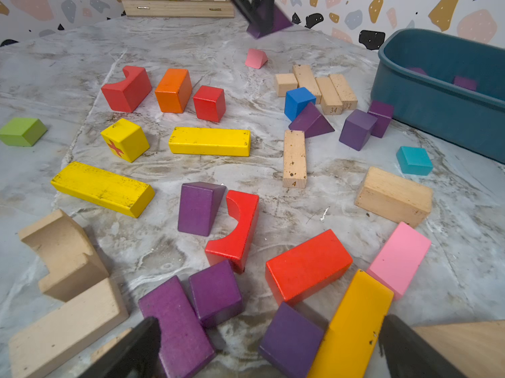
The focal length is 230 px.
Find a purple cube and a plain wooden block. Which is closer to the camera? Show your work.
Purple cube: pixel (292, 338), depth ≈ 13.3 cm
Plain wooden block: pixel (393, 197), depth ≈ 20.3 cm
Comparison: 13.3 < 20.3
Closer to the camera: purple cube
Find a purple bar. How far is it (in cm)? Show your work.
Pixel: (187, 352)
Edges: (153, 289), (195, 373)
Apparent span = sqrt((195 - 153)^2 + (373 - 289)^2) = 94 px
Real span ≈ 5.9 cm
Distance = focal length * real span / apparent span = 230 * 5.9 / 94 = 14.4 cm
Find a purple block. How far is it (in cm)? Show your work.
Pixel: (214, 288)
Edges: (193, 300), (238, 287)
Apparent span = sqrt((238 - 193)^2 + (300 - 287)^2) = 47 px
Real span ≈ 2.9 cm
Distance = focal length * real span / apparent span = 230 * 2.9 / 47 = 14.2 cm
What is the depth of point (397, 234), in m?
0.197
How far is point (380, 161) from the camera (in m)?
0.273
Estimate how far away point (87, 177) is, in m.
0.217
